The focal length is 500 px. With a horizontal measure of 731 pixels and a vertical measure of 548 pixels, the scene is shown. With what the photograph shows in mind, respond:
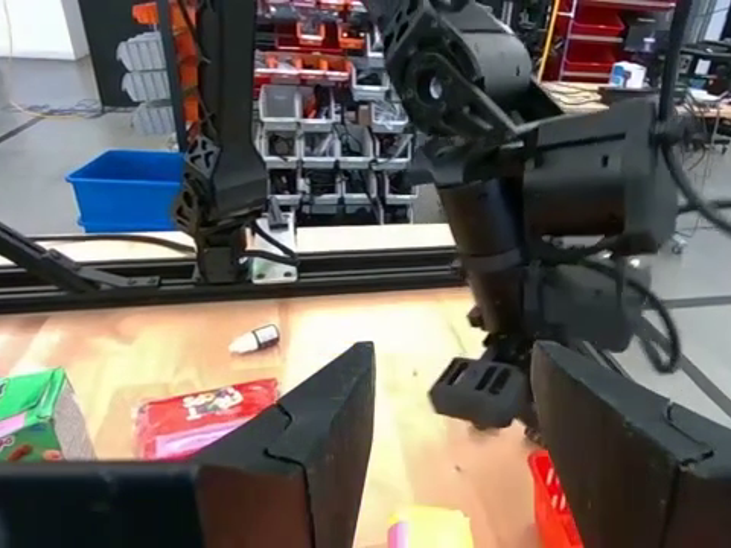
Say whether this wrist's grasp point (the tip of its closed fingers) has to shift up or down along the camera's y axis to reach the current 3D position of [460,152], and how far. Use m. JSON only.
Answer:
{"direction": "up", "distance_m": 0.088}

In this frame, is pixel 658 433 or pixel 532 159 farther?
pixel 532 159

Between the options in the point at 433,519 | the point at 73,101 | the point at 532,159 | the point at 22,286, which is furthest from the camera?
the point at 73,101

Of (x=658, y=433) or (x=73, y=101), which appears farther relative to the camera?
(x=73, y=101)

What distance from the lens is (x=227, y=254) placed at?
1.794 ft

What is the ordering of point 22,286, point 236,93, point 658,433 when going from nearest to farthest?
1. point 658,433
2. point 236,93
3. point 22,286

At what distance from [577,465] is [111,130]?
424.7cm

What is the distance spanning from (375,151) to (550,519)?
6.378 ft

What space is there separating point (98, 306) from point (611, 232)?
51.0cm

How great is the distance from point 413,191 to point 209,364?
1.815 metres

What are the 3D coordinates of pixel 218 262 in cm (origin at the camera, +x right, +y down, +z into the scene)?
(-15.8, -1.2, 54.8)

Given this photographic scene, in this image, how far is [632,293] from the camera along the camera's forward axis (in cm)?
27.3

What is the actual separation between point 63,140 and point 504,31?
12.755ft

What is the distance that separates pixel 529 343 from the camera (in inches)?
12.23

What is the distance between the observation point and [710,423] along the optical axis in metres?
0.064

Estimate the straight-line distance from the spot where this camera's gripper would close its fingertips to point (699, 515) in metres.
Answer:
0.060

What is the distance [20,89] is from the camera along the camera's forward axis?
4.384m

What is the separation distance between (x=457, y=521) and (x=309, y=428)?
6.68 inches

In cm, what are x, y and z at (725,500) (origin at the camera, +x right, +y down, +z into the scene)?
(3.7, 2.4, 4.8)

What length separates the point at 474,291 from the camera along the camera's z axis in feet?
1.038

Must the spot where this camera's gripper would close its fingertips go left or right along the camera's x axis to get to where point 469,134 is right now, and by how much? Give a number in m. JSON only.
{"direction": "right", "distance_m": 0.037}

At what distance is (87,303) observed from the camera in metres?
0.540

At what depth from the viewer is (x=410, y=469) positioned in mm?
374

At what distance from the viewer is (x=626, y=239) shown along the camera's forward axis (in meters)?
0.233

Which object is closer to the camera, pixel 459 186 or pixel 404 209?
pixel 459 186

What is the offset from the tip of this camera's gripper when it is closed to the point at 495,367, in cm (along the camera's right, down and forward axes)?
(6.1, 3.8, 18.8)

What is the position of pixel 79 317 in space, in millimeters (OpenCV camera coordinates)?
(-294, 45, 530)
